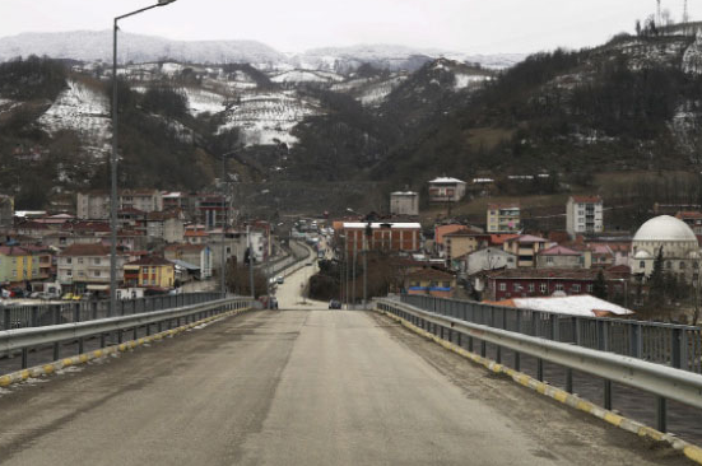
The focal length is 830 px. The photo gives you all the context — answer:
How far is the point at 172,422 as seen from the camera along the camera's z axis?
8.68 metres

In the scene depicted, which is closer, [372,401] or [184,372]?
[372,401]

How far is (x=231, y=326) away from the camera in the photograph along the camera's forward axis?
31465 millimetres

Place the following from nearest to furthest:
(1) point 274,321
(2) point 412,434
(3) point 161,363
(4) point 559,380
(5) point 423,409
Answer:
(2) point 412,434 < (5) point 423,409 < (4) point 559,380 < (3) point 161,363 < (1) point 274,321

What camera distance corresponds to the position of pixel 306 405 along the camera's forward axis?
10.1 metres

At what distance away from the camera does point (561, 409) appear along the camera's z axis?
10.5m

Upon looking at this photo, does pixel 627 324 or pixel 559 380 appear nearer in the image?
pixel 627 324

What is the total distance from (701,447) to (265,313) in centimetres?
4125

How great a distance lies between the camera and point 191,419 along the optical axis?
29.0 feet

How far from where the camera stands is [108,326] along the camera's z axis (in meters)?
18.1

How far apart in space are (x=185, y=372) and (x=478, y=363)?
6.11 metres

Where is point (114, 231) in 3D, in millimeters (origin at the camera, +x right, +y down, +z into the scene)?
(-6325, -49, 22014)

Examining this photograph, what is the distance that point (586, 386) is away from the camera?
12417 millimetres

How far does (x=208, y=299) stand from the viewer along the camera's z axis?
129ft

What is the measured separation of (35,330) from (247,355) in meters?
5.32

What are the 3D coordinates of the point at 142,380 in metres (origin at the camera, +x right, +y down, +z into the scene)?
(-3.25, 2.29, 12.80)

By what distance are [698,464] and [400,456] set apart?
253cm

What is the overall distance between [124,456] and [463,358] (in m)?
12.3

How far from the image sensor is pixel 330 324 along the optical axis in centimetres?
3478

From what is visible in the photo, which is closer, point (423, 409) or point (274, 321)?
point (423, 409)

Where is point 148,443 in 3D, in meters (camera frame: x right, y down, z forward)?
(-1.83, 1.91, 7.44)

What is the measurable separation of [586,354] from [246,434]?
458cm

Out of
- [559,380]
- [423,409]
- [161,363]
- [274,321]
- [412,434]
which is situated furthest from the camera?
[274,321]
